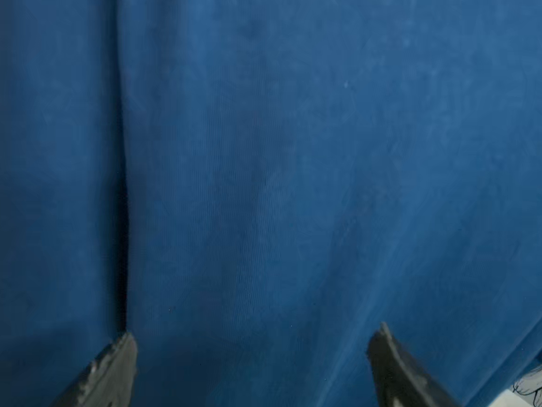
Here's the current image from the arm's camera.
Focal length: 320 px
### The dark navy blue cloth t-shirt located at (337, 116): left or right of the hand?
Right, I think.

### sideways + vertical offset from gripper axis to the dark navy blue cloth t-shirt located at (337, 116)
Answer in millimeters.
Move 27 millimeters right and 56 millimeters up.

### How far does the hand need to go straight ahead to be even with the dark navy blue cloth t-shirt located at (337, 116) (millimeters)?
42 millimeters or so.

